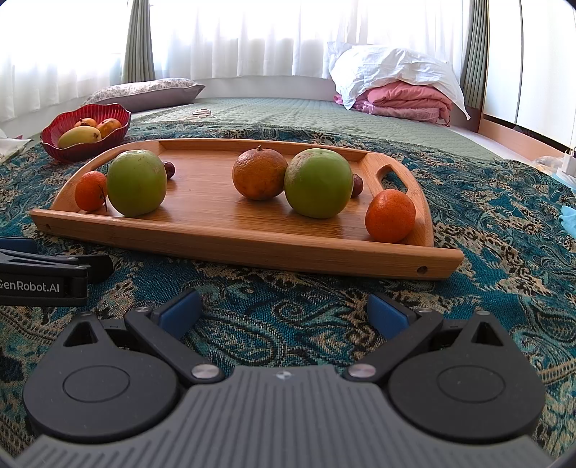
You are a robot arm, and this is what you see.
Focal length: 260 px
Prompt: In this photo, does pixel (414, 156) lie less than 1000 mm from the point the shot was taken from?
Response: Yes.

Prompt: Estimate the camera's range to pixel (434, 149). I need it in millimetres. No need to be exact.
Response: About 562 mm.

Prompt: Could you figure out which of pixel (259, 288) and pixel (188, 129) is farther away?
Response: Pixel (188, 129).

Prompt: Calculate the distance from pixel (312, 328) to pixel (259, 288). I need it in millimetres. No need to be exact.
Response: About 43 mm.

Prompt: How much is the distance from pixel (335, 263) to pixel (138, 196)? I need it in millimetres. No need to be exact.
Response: About 162 mm.

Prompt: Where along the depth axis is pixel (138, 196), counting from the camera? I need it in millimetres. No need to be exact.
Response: About 196 mm.

